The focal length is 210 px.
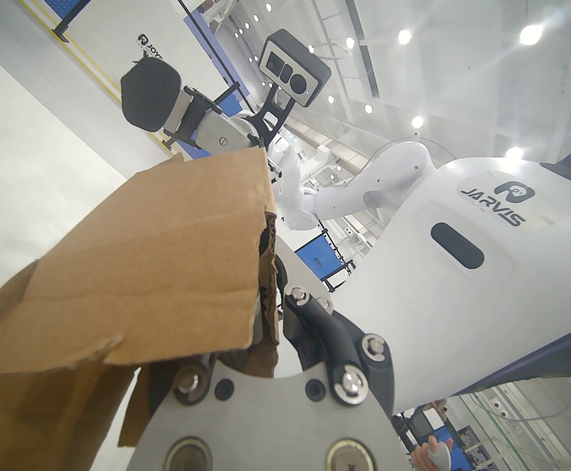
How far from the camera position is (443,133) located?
13.121 ft

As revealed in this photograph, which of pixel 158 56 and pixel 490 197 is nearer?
pixel 490 197

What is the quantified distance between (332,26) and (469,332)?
6.301m

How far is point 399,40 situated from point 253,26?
4.338m

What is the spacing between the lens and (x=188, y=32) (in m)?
1.951

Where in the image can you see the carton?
(152, 264)

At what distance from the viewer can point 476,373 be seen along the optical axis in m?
0.218

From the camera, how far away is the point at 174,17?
6.060ft

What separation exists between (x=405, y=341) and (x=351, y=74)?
20.532 feet

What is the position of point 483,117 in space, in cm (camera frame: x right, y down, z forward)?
(350.3, -201.3, 324.2)

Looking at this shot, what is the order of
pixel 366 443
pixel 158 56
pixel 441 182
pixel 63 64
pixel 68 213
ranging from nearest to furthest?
pixel 366 443 < pixel 441 182 < pixel 68 213 < pixel 63 64 < pixel 158 56

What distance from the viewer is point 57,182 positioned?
34.5 cm

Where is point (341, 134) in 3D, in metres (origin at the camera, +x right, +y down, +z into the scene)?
(2.027, -3.110, 6.252)

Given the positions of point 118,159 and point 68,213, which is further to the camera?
point 118,159

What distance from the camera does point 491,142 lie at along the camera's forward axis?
336.0 cm

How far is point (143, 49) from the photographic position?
1.965 metres

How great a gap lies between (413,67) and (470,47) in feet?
3.347

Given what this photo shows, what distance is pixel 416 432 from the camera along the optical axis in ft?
10.284
